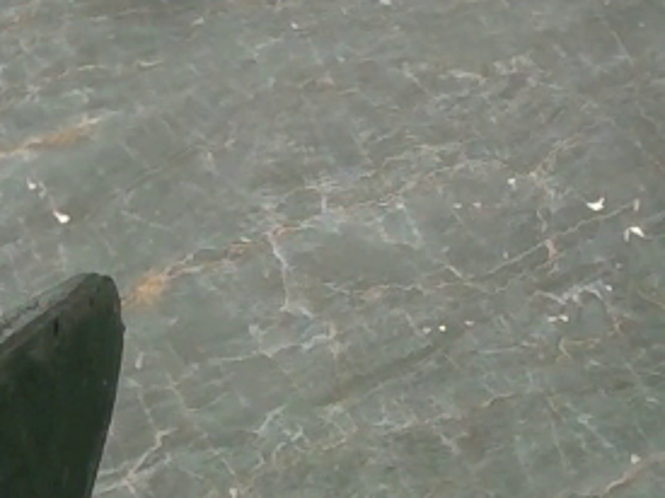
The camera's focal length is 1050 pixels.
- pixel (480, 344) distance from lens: 48.5 centimeters
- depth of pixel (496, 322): 49.2 centimeters
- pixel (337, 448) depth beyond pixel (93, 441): 30.7 centimeters
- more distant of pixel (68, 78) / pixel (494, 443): pixel (68, 78)
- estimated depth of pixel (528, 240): 52.1 centimeters
